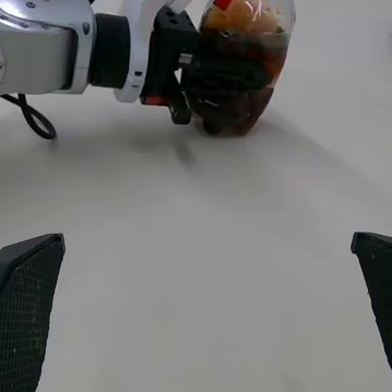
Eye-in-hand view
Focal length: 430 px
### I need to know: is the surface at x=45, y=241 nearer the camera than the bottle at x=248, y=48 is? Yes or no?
Yes.

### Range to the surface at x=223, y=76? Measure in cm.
Approximately 31.6 centimeters.

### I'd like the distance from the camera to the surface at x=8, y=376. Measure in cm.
Approximately 6.7 centimeters.

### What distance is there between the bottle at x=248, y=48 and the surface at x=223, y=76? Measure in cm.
Approximately 2.6 centimeters.

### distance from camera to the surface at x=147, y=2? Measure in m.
Approximately 0.257 meters.

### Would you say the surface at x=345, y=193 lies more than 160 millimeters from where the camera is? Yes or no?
Yes.

